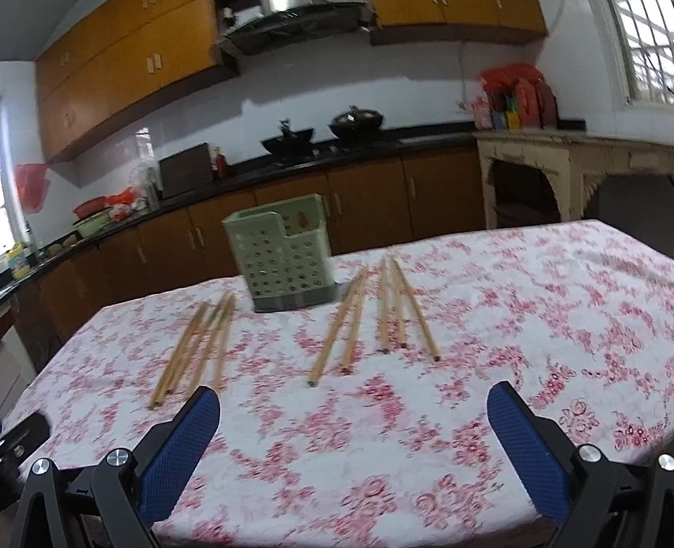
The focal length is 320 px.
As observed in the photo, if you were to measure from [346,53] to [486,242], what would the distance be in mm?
1842

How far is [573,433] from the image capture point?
0.583 feet

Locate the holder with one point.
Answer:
(283, 255)

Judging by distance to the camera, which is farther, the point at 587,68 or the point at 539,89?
the point at 539,89

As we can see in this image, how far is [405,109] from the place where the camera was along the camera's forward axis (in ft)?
6.183

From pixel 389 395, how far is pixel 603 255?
447 millimetres

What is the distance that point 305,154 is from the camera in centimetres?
171.8

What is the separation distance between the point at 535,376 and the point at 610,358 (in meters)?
0.093

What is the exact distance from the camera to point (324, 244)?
444 mm

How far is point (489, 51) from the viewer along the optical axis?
1680mm

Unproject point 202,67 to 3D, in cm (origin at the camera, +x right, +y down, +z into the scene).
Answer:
(-77.8, -118.5, 145.3)

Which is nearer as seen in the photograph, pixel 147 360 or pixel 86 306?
pixel 147 360

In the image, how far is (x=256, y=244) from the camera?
0.428 meters

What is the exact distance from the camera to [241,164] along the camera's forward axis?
2.020 m

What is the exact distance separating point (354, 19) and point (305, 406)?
6.615ft

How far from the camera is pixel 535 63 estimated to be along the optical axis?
1.575m

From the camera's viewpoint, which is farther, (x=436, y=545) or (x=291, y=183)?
(x=291, y=183)

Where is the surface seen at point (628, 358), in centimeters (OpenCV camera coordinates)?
(29.1, 7.9, 21.5)
